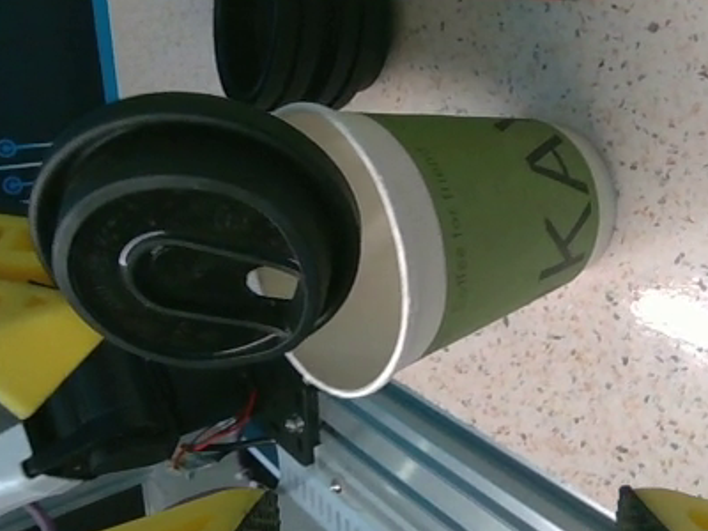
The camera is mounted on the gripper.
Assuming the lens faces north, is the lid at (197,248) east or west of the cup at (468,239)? west
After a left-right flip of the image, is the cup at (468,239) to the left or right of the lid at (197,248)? left
